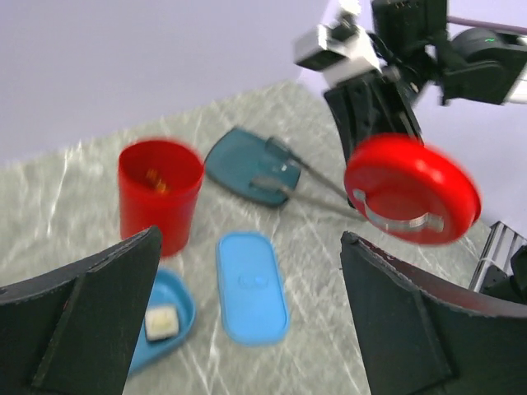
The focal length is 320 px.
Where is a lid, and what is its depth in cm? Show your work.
Location: (251, 286)
Endpoints: (243, 232), (259, 344)
Size in the image = sqrt((259 - 243)**2 + (344 - 232)**2) = 113 px
Real size ~ 18.5 cm
Depth = focal length * real size / size in the image = 320 * 18.5 / 113 = 52.4 cm
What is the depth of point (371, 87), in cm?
30.1
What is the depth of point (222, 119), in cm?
76.9
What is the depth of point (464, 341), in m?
0.058
